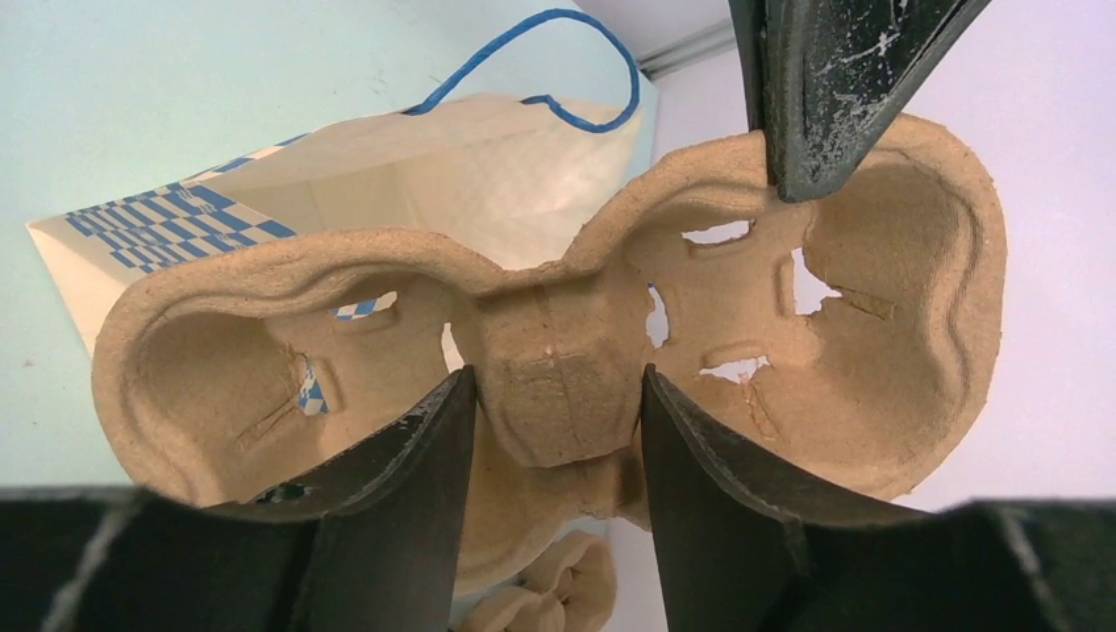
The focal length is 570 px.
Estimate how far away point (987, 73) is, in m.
0.615
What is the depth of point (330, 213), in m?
0.495
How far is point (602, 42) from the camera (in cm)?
81.9
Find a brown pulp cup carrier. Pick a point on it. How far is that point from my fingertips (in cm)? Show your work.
Where the fingertips would meet: pixel (556, 381), depth ~ 14.9 cm
Brown pulp cup carrier: pixel (862, 400), depth ~ 15.8 cm
Ahead = object depth - fingertip depth = 15.8 - 14.9 = 0.9 cm
Right of the fingertips ~ 8.6 cm
Down from the fingertips ~ 0.7 cm
Straight-line distance = sqrt(ahead**2 + right**2 + down**2) = sqrt(0.9**2 + 8.6**2 + 0.7**2) = 8.7 cm
